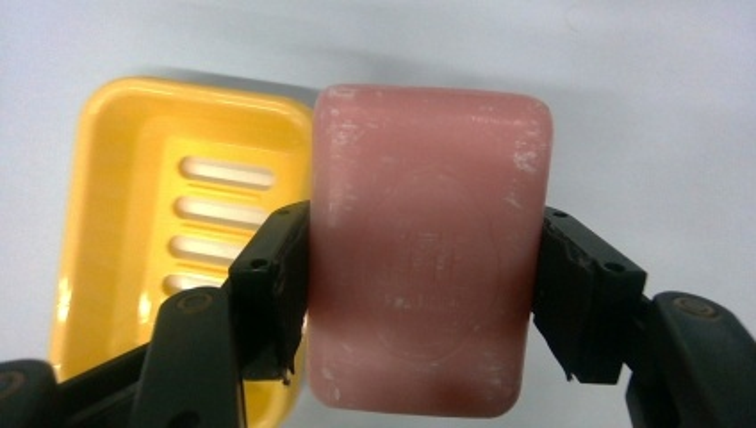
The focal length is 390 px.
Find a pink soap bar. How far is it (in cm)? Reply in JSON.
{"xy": [432, 156], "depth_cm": 7.2}
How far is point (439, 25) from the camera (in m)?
0.171
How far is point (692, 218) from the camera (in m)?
0.173
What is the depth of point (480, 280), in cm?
7.5
